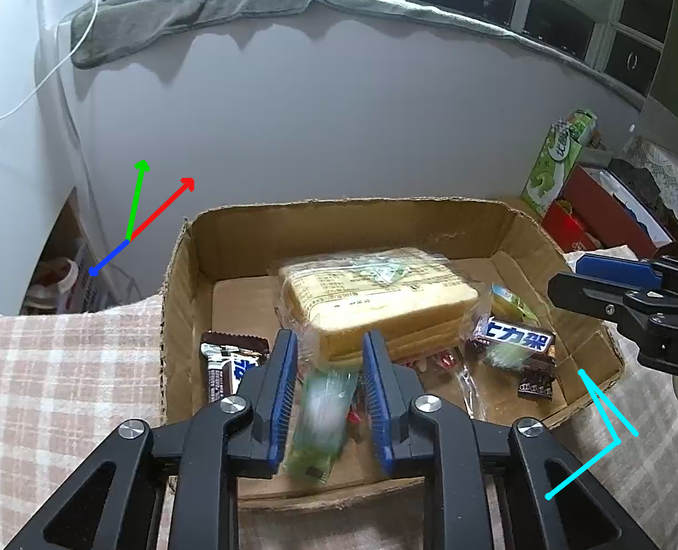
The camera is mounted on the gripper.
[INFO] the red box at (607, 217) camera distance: 0.597 meters
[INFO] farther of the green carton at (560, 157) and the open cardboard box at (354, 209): The green carton
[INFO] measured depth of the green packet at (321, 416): 0.147 meters
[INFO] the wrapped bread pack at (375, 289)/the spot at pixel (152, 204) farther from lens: The spot at pixel (152, 204)
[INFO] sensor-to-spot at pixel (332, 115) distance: 0.556 meters
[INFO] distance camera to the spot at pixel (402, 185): 0.718 meters
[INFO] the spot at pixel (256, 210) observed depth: 0.204 meters
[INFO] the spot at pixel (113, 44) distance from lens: 0.341 meters
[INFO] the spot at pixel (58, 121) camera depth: 0.382 meters
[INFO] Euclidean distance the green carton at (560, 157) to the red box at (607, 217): 0.200 meters
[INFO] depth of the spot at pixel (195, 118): 0.490 meters
